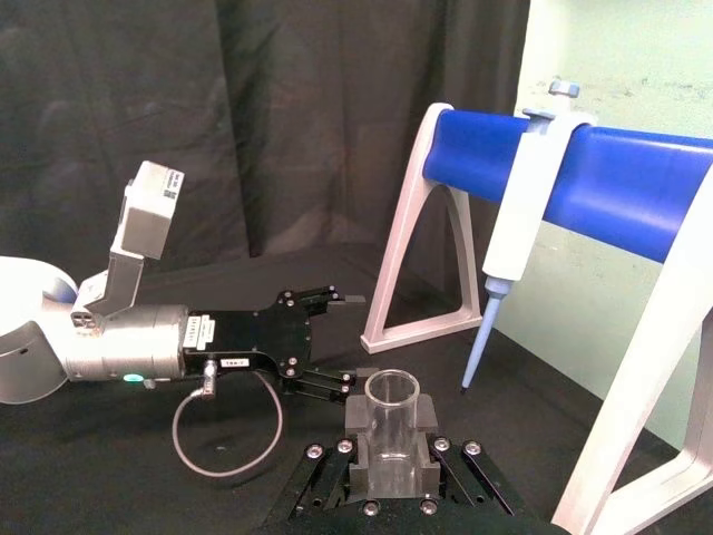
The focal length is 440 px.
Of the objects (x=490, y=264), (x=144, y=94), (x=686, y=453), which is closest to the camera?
(x=490, y=264)

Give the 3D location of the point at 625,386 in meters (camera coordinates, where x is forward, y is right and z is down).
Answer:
(0.256, 0.159, 0.069)

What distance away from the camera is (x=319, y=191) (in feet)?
2.619

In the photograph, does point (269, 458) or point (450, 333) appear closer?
point (269, 458)

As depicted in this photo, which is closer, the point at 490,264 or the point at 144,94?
the point at 490,264

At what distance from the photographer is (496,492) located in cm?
12.1

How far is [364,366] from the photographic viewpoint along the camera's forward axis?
500mm

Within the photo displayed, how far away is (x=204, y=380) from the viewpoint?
1.039 ft

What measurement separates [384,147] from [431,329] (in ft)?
1.261

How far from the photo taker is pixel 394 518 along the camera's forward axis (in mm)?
97

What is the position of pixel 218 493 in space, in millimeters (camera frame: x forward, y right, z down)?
(344, -108, 177)

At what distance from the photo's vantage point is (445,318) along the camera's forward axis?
1.878 feet

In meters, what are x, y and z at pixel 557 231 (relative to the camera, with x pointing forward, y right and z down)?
(0.796, 0.368, -0.068)

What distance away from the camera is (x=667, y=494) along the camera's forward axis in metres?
0.326

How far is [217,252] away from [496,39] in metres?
0.581

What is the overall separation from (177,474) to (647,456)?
1.311 ft

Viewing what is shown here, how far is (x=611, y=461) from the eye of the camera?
26.2 centimetres

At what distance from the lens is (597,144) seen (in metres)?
0.285

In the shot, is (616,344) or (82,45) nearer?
(82,45)

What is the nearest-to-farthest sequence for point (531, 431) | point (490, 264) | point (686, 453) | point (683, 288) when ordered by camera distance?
point (683, 288) < point (490, 264) < point (686, 453) < point (531, 431)

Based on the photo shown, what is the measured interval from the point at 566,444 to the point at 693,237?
23.9 centimetres

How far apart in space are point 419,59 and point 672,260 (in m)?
0.609
